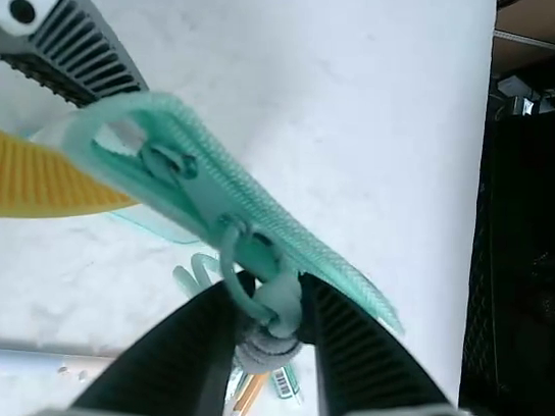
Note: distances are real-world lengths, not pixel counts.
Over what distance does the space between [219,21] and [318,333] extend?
27.4 centimetres

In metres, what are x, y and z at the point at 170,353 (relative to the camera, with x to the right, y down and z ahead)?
(-0.023, 0.031, 0.099)

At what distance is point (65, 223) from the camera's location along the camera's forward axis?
286 mm

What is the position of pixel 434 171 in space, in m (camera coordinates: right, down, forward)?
(0.154, -0.036, 0.449)

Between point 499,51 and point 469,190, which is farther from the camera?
point 499,51

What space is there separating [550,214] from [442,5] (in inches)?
11.12

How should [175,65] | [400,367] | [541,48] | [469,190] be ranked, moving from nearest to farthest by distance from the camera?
[400,367] < [175,65] < [469,190] < [541,48]

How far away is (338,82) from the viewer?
384mm

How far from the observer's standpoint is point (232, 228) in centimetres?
12.8

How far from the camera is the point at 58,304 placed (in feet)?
0.95

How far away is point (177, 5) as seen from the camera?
12.32 inches

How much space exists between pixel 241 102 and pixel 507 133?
476 millimetres

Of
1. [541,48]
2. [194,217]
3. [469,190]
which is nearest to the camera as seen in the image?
[194,217]

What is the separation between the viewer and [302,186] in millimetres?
373

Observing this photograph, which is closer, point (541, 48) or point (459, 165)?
point (459, 165)

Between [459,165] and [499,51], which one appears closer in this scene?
[459,165]

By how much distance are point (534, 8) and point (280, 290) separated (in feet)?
3.50

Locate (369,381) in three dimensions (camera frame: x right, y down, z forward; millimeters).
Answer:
(19, 36, 93)

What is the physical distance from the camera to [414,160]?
0.43m

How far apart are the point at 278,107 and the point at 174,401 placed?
0.29 meters

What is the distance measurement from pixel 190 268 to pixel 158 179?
0.733ft

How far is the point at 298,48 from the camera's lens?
362 mm

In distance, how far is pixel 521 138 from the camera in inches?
24.63
